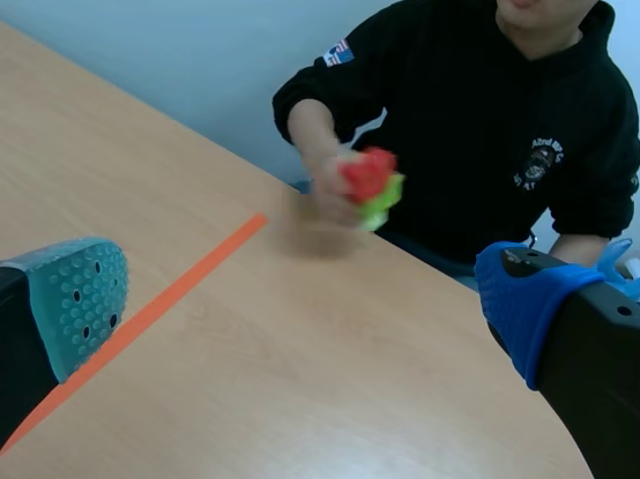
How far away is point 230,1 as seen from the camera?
98.7 cm

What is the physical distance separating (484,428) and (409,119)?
0.493 m

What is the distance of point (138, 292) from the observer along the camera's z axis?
493 mm

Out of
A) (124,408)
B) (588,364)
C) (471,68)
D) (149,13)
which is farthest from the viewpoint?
(149,13)

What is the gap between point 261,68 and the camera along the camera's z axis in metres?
1.090

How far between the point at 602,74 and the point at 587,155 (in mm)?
118

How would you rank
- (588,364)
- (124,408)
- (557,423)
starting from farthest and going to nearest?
1. (557,423)
2. (124,408)
3. (588,364)

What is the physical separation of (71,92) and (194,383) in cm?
53.5

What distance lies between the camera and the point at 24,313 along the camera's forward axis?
85 millimetres

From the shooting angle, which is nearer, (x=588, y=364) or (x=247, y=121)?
(x=588, y=364)

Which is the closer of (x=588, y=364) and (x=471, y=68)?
(x=588, y=364)

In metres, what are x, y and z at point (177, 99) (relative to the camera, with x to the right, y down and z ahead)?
(-0.347, -0.341, 1.125)

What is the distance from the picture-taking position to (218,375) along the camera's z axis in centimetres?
45.1

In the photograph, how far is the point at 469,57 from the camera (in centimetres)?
66.5

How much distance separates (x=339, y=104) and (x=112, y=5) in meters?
0.554

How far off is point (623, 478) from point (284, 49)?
1.108 m

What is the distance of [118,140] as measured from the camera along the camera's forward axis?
0.670 meters

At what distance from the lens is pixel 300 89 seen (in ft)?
2.512

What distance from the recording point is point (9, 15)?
92.3 centimetres

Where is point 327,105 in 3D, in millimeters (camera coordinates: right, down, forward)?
(13, -223, 758)

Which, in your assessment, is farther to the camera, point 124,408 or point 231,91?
point 231,91

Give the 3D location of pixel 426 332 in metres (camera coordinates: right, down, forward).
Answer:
(0.139, 0.121, 0.579)

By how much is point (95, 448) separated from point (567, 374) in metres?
0.396
